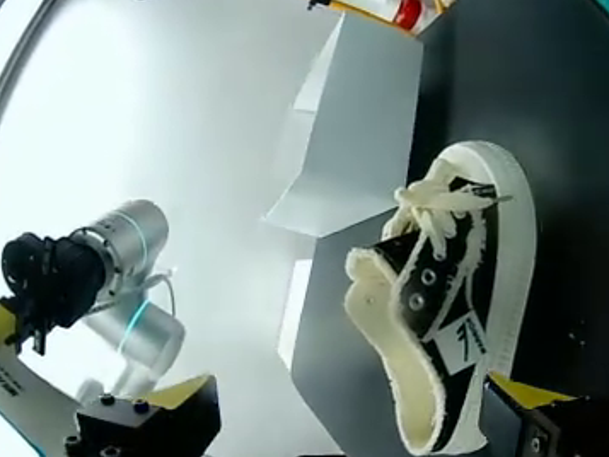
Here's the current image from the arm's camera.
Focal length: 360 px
Operator: Please work out how wide the sneaker at pixel (439, 292) is.
Robot: The sneaker at pixel (439, 292): about 13.2 cm.
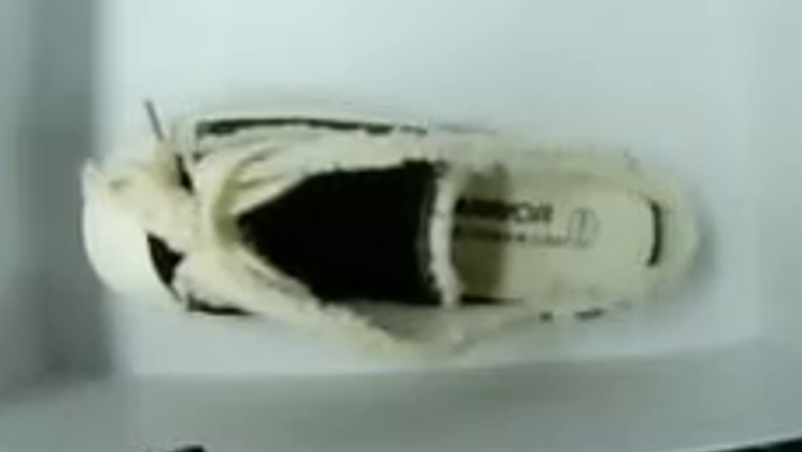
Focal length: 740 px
Operator: Please work out how wide the shoe at pixel (397, 240) is.
Robot: The shoe at pixel (397, 240): about 8.3 cm.
